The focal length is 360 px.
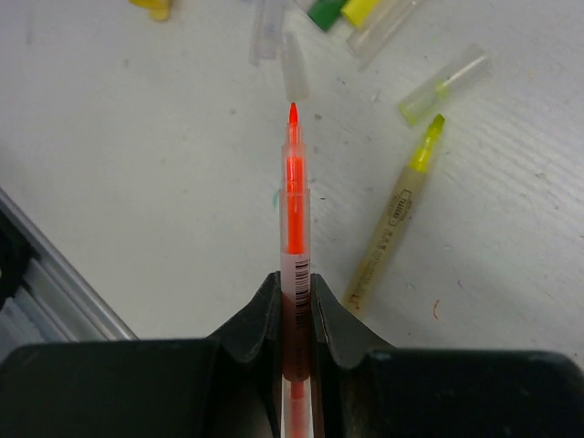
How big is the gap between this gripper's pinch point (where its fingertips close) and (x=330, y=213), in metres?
0.04

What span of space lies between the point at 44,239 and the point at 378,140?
0.26 m

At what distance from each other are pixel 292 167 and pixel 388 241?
0.239 feet

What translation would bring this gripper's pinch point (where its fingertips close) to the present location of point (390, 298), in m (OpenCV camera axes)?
(0.046, 0.018, 0.025)

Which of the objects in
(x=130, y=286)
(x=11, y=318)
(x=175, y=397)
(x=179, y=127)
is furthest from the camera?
(x=11, y=318)

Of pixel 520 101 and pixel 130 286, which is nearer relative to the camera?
pixel 520 101

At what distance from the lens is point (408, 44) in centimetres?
16.1

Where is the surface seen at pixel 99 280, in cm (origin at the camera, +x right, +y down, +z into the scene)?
(-14.1, 4.0, 25.2)

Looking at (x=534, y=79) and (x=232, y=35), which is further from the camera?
(x=232, y=35)

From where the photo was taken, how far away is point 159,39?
21.2cm

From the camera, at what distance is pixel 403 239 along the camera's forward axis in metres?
0.17

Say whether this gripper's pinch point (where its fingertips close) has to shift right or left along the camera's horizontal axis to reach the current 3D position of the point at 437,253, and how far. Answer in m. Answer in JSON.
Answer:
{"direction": "right", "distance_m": 0.065}

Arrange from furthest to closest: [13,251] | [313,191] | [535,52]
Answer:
[13,251], [313,191], [535,52]

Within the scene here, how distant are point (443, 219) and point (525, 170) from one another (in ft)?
0.12

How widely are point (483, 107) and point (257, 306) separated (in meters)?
0.13

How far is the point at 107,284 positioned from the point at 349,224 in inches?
7.05

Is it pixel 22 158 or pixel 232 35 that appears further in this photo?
pixel 22 158

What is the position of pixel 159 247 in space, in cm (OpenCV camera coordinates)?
(-8.9, 1.5, 22.8)

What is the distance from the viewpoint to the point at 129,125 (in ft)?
0.75

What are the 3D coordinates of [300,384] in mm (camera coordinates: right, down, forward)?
(0, 54, 121)

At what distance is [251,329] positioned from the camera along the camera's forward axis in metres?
0.09

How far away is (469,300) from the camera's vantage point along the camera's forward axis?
0.529ft

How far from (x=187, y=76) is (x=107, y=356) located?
20.5 centimetres

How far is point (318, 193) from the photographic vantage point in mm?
184

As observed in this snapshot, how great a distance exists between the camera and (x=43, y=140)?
26.1 cm

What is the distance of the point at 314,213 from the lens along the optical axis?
0.19 metres

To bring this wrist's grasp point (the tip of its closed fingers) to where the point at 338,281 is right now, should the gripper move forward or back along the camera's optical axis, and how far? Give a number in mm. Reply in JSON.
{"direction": "forward", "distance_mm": 35}
